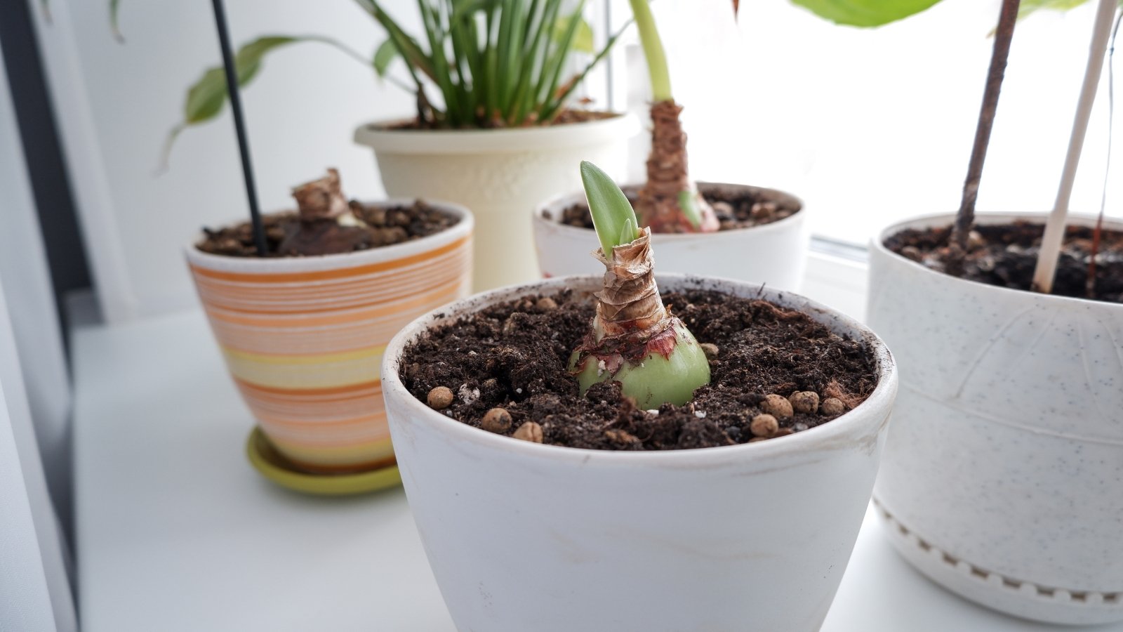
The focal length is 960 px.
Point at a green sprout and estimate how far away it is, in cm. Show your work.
Location: (632, 312)
Edge pixels: (589, 162), (657, 407)
Size in the image = sqrt((657 - 589)^2 + (407 - 162)^2) = 254 px
Physical size ≈ 9.6 cm
Distance from the camera = focal length * physical size / size in the image = 960 * 9.6 / 254 = 36.3 cm
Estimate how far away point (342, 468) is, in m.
0.527
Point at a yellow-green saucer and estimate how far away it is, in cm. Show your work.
Location: (314, 480)
Edge pixels: (246, 456), (396, 486)
Size in the image = sqrt((396 - 246)^2 + (486 - 456)^2) = 153 px
Physical size ≈ 8.3 cm
Distance from the camera = focal length * physical size / size in the image = 960 * 8.3 / 153 = 52.1 cm
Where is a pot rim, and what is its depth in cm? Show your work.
Location: (647, 458)
Edge pixels: (382, 377), (894, 390)
Size in the image = sqrt((894 - 382)^2 + (390 - 377)^2) = 512 px
Physical size ≈ 16.5 cm
Distance from the camera = focal length * physical size / size in the image = 960 * 16.5 / 512 = 30.9 cm
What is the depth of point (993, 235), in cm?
51.0
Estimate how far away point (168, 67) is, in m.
0.769
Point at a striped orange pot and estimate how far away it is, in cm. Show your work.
Location: (326, 336)
Edge pixels: (247, 403), (469, 214)
Size in the image = sqrt((469 - 247)^2 + (403 - 214)^2) = 292 px
Physical size ≈ 14.9 cm
Distance from the camera = focal length * physical size / size in the image = 960 * 14.9 / 292 = 49.0 cm
